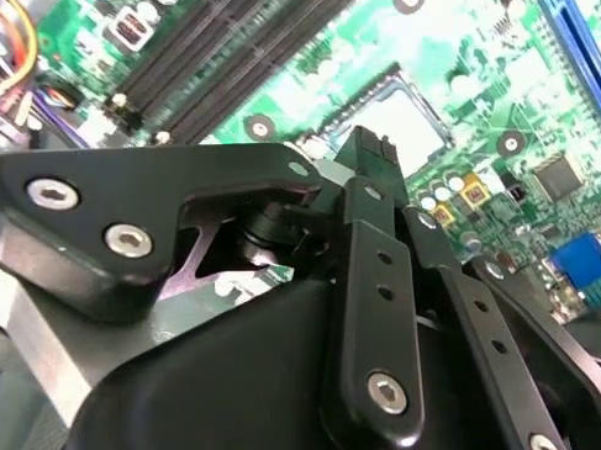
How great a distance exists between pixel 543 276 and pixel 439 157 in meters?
0.09

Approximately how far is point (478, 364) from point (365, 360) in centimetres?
2.6

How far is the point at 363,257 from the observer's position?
3.68 inches

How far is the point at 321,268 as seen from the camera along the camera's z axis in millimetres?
109

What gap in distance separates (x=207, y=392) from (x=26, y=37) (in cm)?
16.0

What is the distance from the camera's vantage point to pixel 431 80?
191mm

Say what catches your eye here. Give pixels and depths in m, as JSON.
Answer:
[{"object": "pale cpu", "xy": [418, 121], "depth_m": 0.194}]

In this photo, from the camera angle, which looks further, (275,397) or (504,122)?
(504,122)

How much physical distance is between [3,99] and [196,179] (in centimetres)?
10.7

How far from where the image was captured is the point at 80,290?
0.07 metres

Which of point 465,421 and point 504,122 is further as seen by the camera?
point 504,122

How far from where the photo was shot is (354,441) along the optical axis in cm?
6.2

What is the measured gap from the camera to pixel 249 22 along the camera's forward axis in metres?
0.18

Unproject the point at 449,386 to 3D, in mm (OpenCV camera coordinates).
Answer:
(27, 29, 84)

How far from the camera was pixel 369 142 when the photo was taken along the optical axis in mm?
164

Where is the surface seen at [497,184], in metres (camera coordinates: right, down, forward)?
(0.089, -0.018, 0.216)

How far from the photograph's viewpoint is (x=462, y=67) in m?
0.19

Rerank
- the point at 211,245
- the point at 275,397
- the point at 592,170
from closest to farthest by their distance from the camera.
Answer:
the point at 275,397 → the point at 211,245 → the point at 592,170
